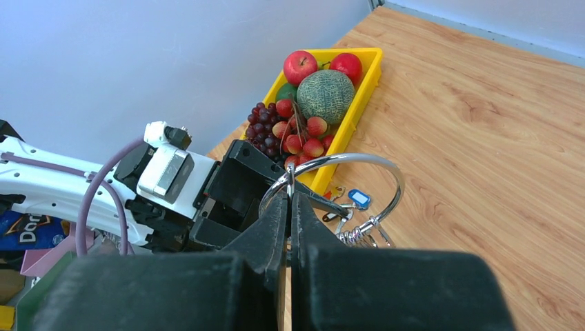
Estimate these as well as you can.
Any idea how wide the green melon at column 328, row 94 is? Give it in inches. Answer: 4.3 inches.
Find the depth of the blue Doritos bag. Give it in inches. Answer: 28.3 inches.
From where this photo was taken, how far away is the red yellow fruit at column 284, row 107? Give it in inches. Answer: 23.7 inches.
